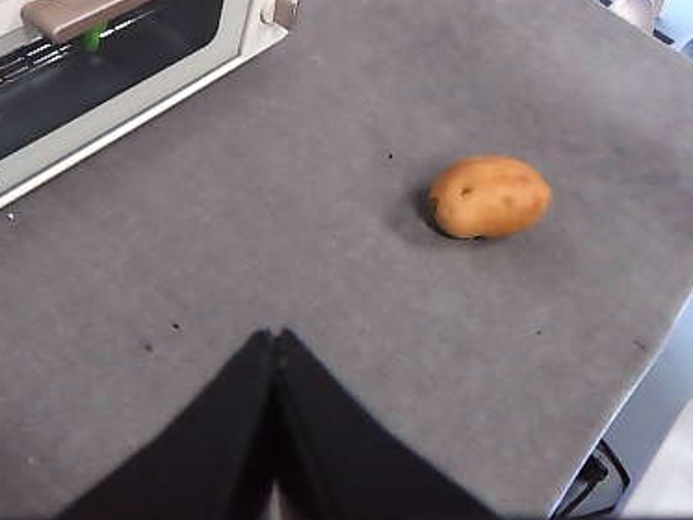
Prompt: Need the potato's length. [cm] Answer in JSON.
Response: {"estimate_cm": 9.1}

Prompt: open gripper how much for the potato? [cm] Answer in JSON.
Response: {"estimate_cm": 6.1}

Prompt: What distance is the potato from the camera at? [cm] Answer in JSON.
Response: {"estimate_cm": 62.8}

